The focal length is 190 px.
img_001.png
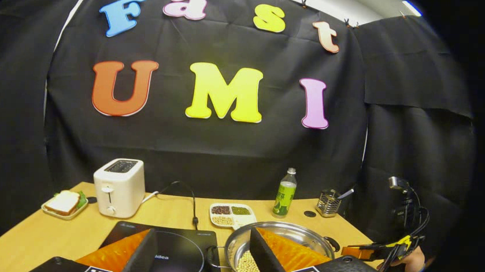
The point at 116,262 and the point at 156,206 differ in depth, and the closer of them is the point at 116,262.
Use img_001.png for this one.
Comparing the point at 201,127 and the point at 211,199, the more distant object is the point at 201,127.
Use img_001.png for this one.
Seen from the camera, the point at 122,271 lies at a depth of 55 mm.
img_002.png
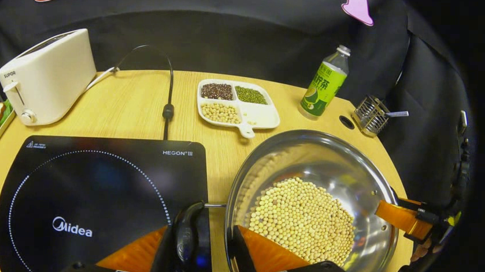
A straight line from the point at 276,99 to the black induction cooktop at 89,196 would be 446 mm long.
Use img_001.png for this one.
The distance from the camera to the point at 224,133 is 874 mm.
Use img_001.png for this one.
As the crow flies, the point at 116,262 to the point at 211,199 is 690 mm.
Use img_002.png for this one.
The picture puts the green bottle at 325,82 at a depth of 367 mm.
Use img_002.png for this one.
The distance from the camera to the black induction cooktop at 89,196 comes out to 123 mm.
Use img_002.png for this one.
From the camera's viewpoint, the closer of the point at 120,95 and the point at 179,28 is the point at 120,95.
